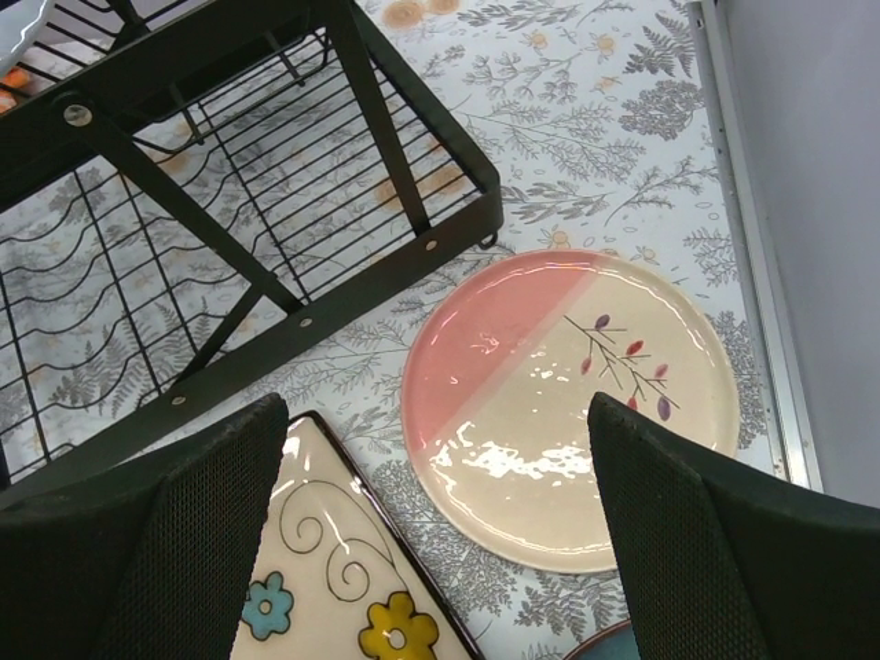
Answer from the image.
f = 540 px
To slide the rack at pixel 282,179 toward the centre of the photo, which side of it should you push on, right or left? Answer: left
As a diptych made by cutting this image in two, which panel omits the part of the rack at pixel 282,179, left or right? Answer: right
